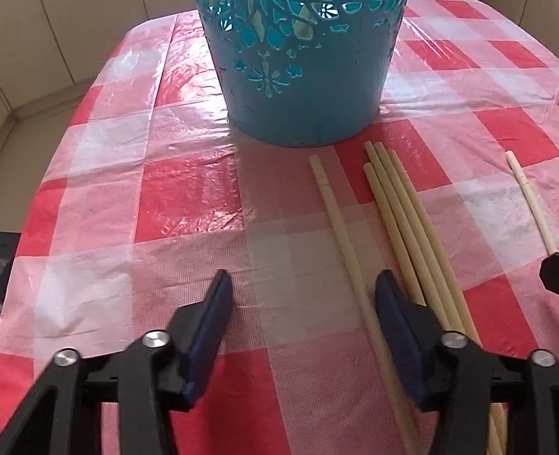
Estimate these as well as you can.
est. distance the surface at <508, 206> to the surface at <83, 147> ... 26.9 centimeters
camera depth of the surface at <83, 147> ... 18.9 centimeters
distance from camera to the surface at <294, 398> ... 10.6 centimeters
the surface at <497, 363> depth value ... 6.7 centimeters
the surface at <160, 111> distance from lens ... 20.5 centimeters
